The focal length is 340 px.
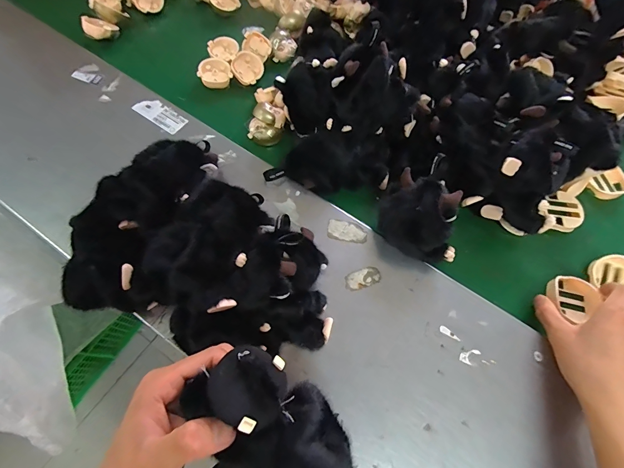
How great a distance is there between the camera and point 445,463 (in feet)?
1.052

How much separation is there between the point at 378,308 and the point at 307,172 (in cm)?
18.9

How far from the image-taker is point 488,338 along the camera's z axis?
0.370 m

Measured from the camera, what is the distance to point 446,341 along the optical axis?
0.367 metres

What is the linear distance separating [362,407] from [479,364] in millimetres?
132

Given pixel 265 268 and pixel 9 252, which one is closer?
pixel 265 268

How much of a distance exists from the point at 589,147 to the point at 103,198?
1.886ft

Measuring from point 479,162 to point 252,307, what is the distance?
0.310 meters

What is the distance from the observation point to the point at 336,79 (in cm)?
39.4

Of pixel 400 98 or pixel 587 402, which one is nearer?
pixel 587 402

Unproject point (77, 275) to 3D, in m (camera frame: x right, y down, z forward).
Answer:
(-0.228, 0.041, 0.329)

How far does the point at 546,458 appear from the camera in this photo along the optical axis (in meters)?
0.331

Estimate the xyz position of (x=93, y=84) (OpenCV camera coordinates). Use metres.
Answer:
(-0.320, -0.218, 0.496)

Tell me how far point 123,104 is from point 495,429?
2.121 feet

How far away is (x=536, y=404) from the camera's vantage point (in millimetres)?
346

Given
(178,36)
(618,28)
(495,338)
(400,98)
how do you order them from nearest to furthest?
(495,338)
(400,98)
(618,28)
(178,36)

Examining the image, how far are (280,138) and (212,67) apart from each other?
6.45 inches

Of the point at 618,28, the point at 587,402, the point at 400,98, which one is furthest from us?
the point at 618,28

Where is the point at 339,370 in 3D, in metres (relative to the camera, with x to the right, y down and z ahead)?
(0.029, 0.141, 0.351)

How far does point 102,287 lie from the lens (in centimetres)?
33.4

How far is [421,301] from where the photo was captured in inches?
15.22

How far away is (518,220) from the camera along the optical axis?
0.414 m

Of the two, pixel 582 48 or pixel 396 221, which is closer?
pixel 396 221
